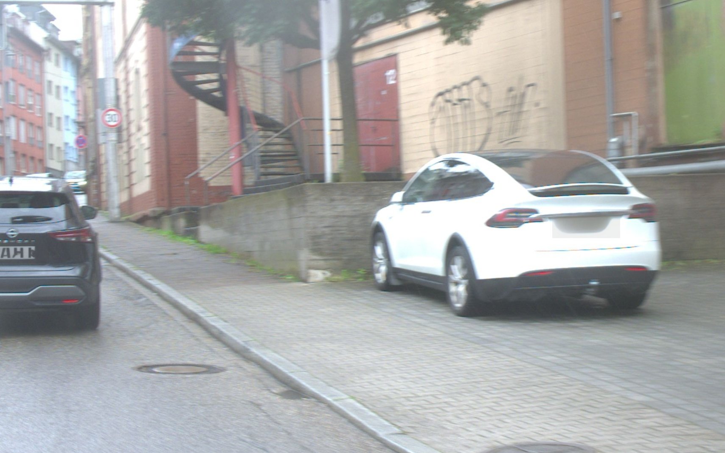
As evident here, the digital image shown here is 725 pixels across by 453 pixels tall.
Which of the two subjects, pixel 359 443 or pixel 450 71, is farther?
pixel 450 71

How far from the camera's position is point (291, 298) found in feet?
60.8

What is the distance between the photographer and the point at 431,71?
99.8 ft

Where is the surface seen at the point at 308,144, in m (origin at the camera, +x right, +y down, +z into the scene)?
(-1.35, -2.04, 36.40)

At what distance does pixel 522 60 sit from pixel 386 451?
1894cm

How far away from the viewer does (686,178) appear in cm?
2218

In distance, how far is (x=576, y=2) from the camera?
84.0 ft

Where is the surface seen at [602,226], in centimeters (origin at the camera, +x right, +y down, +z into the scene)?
(229, 0, 1393)

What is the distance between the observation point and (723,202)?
20.5m

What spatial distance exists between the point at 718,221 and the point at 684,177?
1.93m

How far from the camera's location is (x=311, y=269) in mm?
19290

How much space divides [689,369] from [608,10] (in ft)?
45.0

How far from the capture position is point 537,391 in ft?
35.4

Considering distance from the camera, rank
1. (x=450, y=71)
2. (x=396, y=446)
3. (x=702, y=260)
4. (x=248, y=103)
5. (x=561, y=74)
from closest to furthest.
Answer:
(x=396, y=446) → (x=702, y=260) → (x=561, y=74) → (x=450, y=71) → (x=248, y=103)

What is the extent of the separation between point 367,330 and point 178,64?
2246 cm

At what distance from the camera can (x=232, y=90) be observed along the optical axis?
3662 centimetres

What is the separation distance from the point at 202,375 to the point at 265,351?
1.12m

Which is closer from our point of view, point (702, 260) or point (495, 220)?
point (495, 220)

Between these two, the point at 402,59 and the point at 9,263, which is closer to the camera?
the point at 9,263

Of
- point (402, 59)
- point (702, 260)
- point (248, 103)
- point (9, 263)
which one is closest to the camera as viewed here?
point (9, 263)

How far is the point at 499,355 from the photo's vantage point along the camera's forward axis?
41.6ft

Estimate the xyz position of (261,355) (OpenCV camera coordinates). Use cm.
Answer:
(-94, 119, 1351)

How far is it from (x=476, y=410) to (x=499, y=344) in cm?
343
